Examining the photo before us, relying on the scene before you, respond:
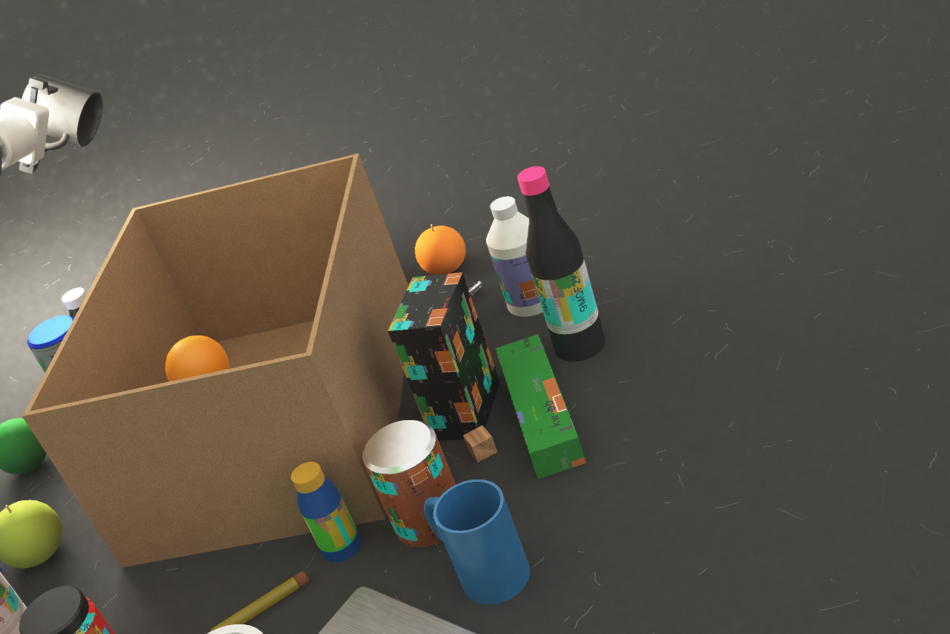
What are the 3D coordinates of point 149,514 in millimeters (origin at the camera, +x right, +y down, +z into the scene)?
(-337, 204, 1202)

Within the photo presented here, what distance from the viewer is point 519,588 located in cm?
106.6

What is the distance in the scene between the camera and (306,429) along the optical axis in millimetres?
1129

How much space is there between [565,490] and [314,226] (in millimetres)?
505

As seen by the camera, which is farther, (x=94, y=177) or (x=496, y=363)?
(x=94, y=177)

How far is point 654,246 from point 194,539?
660 millimetres

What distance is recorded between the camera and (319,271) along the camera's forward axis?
4.903ft

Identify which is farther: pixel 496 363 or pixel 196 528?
pixel 496 363

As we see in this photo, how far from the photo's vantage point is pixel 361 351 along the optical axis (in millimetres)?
1239

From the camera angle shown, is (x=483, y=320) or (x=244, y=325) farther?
(x=244, y=325)

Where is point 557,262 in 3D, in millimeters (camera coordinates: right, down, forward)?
(88, -58, 1243)

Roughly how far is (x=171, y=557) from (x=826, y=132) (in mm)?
1003

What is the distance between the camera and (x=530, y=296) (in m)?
1.40

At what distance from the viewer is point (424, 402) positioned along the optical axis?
1.24m

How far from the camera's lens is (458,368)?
120.8 cm

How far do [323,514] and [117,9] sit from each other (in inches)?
91.47

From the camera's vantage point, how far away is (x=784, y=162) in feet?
5.05
